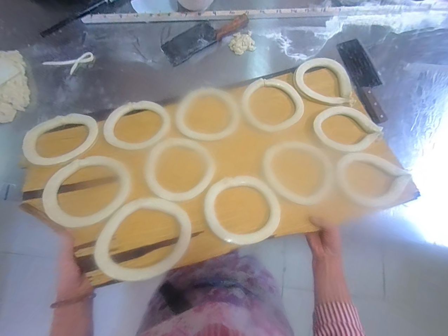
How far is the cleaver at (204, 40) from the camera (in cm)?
64.4
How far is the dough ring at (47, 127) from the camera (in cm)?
51.1
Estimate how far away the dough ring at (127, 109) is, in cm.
54.9
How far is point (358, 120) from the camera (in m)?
0.541
